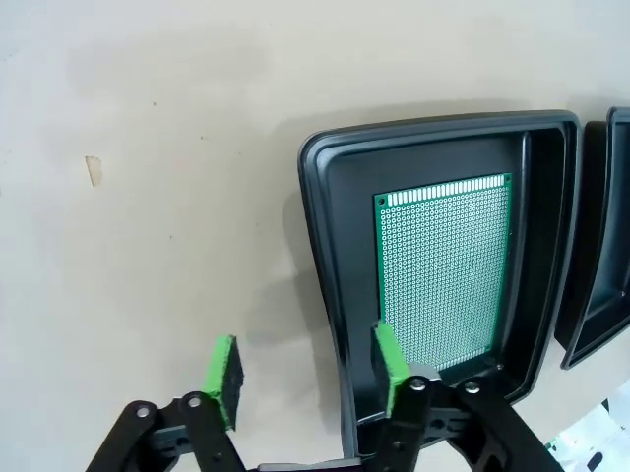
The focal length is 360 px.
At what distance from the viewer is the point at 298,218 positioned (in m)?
0.147

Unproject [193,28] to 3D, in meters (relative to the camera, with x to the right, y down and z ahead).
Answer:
(-0.045, -0.079, 0.110)

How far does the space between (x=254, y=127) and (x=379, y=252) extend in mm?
77

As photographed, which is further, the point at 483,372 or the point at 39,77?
the point at 483,372

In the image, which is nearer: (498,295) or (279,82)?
(279,82)

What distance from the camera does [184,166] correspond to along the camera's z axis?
0.129m

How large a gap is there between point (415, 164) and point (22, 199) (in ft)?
0.565

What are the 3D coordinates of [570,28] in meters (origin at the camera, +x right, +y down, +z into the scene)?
(0.152, -0.126, 0.143)

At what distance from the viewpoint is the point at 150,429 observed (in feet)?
0.275

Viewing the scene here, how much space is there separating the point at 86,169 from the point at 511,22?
207 millimetres

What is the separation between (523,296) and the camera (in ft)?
0.613

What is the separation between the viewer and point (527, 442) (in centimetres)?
6.9

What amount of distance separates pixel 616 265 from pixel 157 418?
0.335m

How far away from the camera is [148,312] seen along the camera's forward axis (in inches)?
5.73

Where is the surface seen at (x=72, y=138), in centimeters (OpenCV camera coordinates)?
(-9.5, -4.0, 11.3)

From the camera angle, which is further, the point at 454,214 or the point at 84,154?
the point at 454,214

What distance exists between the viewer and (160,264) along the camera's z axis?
14.0 centimetres

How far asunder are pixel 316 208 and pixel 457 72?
0.314ft

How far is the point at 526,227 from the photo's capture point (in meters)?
0.174

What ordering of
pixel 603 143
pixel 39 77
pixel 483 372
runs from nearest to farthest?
pixel 39 77, pixel 603 143, pixel 483 372

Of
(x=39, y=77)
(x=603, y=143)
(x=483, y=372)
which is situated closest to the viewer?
(x=39, y=77)

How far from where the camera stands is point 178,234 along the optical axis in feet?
0.450

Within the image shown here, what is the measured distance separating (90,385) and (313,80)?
18.5 cm
